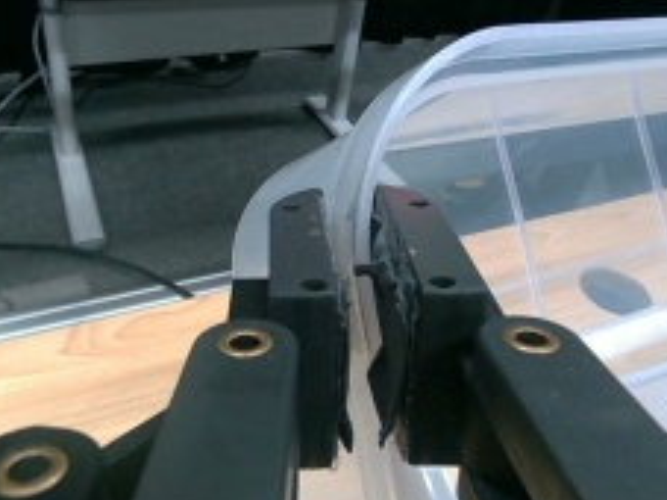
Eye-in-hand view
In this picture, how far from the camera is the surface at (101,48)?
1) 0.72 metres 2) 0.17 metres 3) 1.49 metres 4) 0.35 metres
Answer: 3
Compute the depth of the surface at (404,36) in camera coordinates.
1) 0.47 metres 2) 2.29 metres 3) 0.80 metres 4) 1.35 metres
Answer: 2
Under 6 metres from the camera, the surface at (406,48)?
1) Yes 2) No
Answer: 1
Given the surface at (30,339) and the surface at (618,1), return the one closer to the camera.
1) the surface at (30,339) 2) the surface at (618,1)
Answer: 1
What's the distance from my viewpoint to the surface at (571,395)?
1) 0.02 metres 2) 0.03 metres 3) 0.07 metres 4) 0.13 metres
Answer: 3
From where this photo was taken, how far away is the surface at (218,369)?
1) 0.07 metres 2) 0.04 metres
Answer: 1
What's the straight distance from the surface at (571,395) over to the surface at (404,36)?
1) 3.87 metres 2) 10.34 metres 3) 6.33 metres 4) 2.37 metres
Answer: 4
